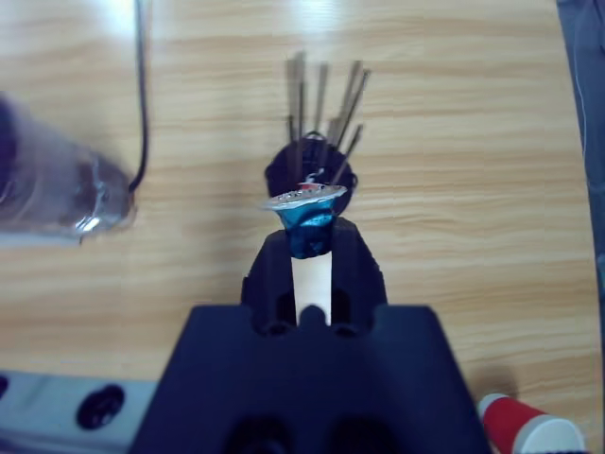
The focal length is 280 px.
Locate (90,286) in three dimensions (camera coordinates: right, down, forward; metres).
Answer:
(-0.266, 0.055, 0.336)

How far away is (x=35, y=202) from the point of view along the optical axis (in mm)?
208

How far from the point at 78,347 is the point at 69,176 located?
219 millimetres

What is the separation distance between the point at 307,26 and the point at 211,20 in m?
0.127

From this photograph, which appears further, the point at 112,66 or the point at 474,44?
the point at 474,44

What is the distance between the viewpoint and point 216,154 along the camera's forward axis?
356 millimetres

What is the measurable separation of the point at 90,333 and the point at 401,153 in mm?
448

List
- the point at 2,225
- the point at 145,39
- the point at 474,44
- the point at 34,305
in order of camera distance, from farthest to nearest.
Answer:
the point at 474,44 → the point at 145,39 → the point at 34,305 → the point at 2,225

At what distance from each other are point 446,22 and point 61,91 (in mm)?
520

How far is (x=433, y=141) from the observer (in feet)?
1.239

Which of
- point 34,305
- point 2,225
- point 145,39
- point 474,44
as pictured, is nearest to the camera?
point 2,225

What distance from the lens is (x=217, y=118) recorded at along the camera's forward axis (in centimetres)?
35.9

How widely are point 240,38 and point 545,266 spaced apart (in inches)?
20.10

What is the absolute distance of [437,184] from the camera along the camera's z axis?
1.231ft

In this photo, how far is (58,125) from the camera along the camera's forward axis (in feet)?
1.131

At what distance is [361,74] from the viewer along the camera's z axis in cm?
37.4

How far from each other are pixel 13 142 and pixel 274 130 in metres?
0.250

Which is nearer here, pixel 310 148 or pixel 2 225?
pixel 2 225

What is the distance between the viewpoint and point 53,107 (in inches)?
13.59

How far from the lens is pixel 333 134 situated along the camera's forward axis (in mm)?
368

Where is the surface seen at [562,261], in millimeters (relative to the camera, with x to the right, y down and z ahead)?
(348, 29, 382)

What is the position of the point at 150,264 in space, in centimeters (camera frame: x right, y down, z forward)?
(-19.5, 2.9, 34.3)
